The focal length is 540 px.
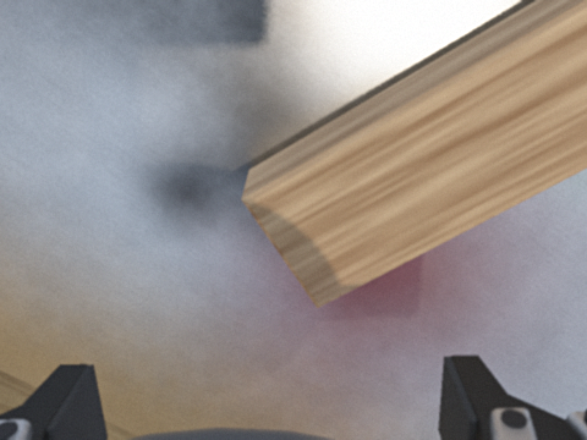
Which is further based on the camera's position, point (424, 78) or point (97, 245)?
point (97, 245)

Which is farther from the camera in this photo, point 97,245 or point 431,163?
point 97,245

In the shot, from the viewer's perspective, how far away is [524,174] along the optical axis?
5.27 inches

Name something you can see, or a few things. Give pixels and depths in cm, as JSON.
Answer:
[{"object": "block", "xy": [464, 141], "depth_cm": 13.1}]

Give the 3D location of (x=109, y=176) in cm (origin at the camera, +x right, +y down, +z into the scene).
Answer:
(-5.6, -1.3, 16.4)

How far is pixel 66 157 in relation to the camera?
0.16 m

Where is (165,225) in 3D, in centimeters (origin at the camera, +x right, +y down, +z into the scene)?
(-4.0, 0.2, 17.0)

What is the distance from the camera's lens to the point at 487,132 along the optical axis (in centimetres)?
13.0

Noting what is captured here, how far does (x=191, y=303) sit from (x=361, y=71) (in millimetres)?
93

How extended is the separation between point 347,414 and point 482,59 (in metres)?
0.14

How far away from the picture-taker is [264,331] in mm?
186

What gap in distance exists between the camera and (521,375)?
0.633 ft

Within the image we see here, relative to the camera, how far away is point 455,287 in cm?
17.9

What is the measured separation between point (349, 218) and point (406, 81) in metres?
0.04

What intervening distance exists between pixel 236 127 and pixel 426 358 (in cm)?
10.5

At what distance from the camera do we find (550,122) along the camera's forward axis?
129mm

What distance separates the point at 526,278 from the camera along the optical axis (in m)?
0.18
